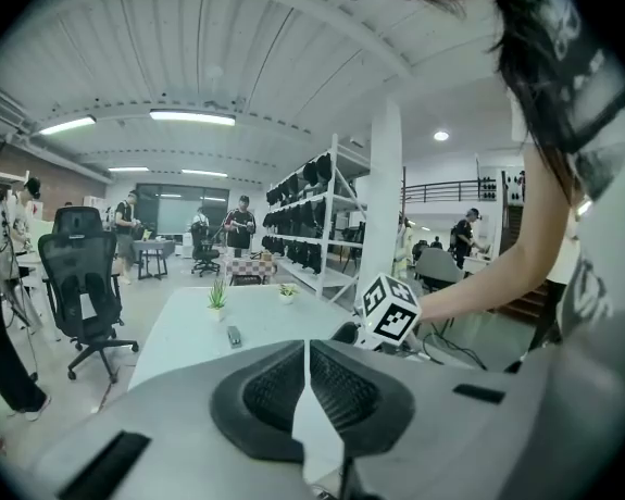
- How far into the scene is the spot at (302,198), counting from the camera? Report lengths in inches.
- The spot at (302,198) sits about 83.0 inches away.
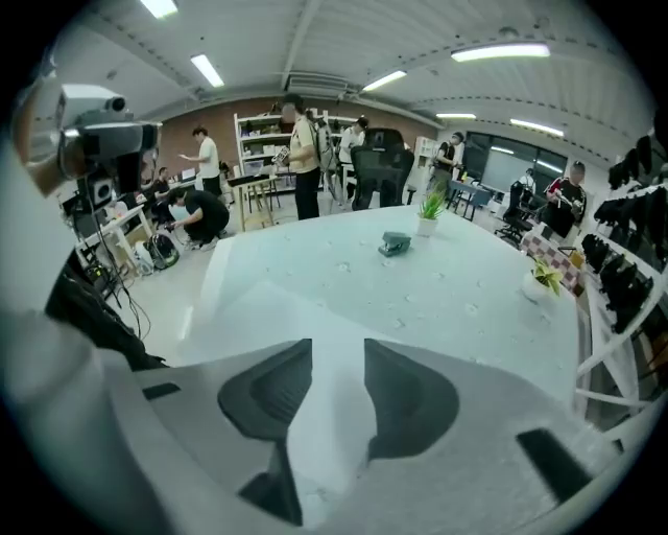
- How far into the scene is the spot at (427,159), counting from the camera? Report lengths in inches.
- The spot at (427,159) sits about 192.1 inches away.
